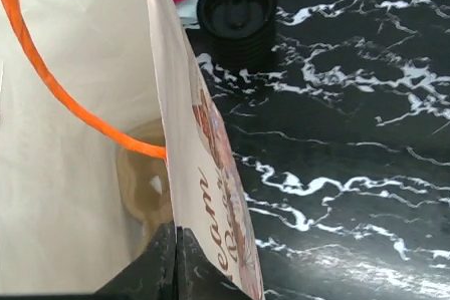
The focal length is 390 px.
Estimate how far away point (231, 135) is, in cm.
48.1
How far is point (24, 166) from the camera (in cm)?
26.3
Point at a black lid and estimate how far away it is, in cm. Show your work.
Pixel: (237, 6)
Endpoints: (199, 20), (274, 20)
Size in the image = 274 − 199 = 75 px
Actual size ≈ 8.3 cm
Depth = focal length × actual size / size in the image = 390 × 8.3 / 75 = 43.2 cm
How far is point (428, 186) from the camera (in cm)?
41.3
